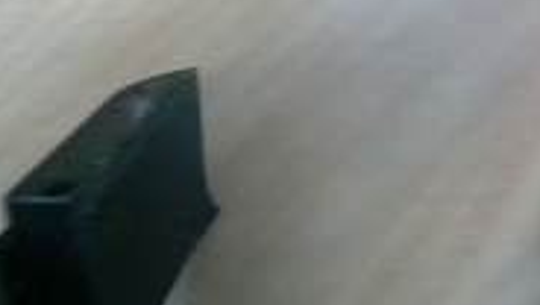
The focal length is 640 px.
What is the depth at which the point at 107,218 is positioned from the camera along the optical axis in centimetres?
7.0

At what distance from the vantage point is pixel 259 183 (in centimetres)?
11.3

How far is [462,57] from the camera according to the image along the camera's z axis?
0.376 ft

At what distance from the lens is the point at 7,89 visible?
12.5 cm

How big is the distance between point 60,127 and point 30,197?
4.9 cm

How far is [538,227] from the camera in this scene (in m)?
0.104

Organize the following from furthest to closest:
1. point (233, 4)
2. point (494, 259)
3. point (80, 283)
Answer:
point (233, 4), point (494, 259), point (80, 283)

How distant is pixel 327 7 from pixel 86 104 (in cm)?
4.7

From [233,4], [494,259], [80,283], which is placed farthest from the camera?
[233,4]

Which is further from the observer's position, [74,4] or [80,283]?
[74,4]

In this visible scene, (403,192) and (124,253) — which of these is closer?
(124,253)

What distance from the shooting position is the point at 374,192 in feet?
0.361

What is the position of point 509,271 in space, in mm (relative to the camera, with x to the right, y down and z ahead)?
(40, 20, 103)

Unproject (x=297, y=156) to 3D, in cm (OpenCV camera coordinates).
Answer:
(0.5, 0.1, 11.4)

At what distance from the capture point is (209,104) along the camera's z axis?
0.391 ft

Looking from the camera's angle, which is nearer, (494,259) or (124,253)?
(124,253)

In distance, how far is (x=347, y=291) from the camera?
0.106 m

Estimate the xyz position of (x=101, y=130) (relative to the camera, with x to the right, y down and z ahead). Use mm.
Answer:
(-19, -3, 79)

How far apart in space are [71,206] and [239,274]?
1.88 inches

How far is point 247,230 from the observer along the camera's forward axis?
111 mm

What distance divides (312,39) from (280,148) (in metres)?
0.022

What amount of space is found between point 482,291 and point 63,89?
0.083 metres

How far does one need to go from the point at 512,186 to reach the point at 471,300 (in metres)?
0.021
